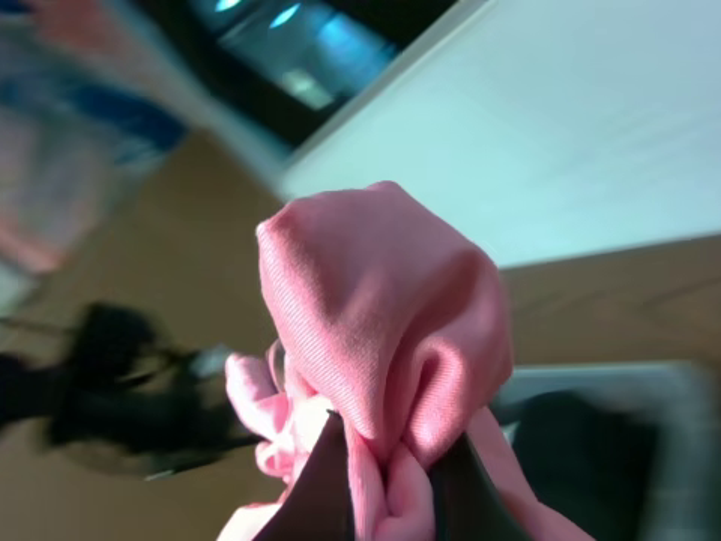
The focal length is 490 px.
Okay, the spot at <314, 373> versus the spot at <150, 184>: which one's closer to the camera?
the spot at <314, 373>
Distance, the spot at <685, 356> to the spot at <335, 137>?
roughly 59.9 centimeters
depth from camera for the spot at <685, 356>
The camera is 45.3 centimeters from the spot at <685, 356>.
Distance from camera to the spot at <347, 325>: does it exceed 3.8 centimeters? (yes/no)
Yes.
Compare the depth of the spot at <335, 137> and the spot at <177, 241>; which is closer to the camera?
The spot at <335, 137> sits closer.
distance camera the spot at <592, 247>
I'd estimate 68.9 centimeters.
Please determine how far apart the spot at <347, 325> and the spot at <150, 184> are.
roughly 113.8 centimeters
